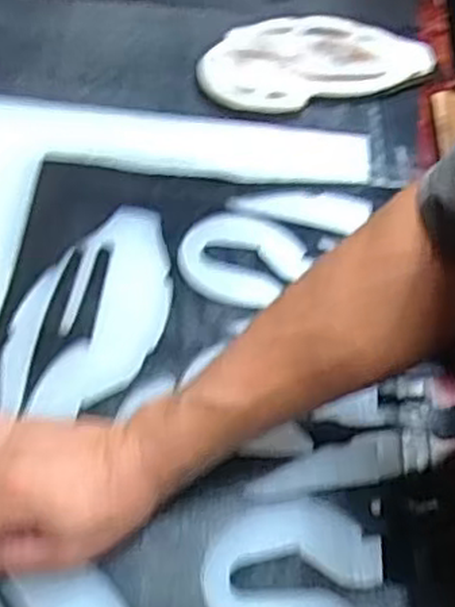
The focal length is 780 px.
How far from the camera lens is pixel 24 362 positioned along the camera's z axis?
23.17 inches

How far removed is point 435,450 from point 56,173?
0.390m

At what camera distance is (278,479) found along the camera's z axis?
1.779 ft

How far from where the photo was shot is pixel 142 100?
0.754 meters

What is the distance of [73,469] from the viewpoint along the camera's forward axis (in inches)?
19.37

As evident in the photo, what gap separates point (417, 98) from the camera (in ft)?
2.664

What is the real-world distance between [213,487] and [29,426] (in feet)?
0.413

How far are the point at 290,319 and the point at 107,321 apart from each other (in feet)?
0.666

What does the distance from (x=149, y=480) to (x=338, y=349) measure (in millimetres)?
141

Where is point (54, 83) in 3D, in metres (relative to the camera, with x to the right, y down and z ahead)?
(-0.166, -0.216, 0.786)

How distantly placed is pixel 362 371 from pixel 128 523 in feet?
0.552

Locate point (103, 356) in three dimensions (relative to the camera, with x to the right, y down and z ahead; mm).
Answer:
(-89, 38, 596)

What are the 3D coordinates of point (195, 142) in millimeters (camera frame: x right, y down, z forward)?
(-27, -146, 712)

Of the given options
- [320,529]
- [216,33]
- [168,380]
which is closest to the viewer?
[320,529]

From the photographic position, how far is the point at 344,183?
699mm

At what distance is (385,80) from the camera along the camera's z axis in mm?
801

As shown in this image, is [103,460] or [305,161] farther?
[305,161]

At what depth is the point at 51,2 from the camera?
0.853 metres

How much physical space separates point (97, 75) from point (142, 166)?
15.8cm

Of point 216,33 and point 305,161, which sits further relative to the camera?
point 216,33

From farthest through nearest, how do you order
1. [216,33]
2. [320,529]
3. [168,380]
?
[216,33] → [168,380] → [320,529]

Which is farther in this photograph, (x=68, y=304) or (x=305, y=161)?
(x=305, y=161)

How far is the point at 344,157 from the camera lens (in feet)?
2.326
